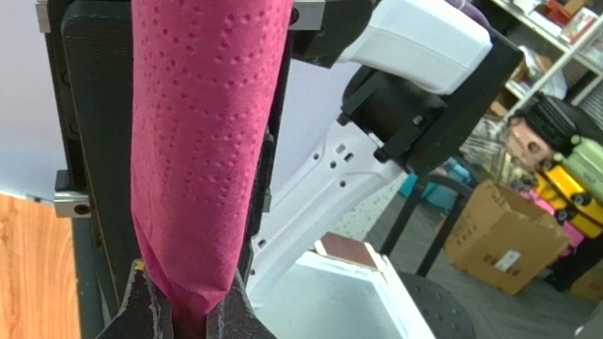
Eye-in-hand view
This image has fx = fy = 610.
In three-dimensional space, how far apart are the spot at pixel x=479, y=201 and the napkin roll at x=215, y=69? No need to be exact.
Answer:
3677 mm
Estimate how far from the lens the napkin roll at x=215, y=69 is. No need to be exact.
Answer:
79 mm
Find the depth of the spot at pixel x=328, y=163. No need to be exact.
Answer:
523 mm
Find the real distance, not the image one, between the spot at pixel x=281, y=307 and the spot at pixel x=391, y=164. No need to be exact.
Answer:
415 mm
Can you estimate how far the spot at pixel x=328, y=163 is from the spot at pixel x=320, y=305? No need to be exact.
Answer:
453 mm
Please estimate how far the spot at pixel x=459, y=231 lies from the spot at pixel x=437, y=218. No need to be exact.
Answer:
143 mm
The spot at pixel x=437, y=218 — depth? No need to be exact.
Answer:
3690 mm
